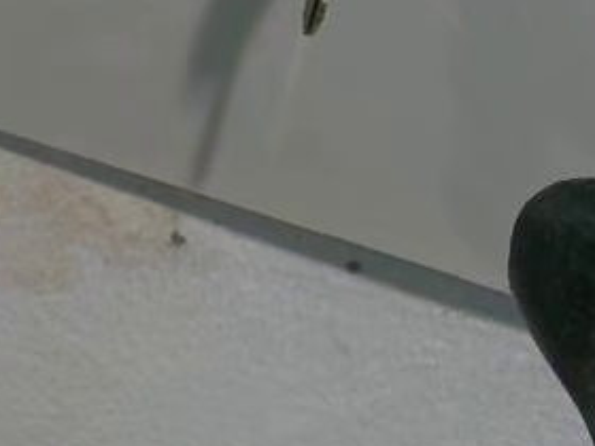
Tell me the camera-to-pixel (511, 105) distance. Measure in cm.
22
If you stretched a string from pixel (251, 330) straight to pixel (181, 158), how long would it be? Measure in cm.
6
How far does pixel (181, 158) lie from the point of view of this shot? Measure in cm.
24
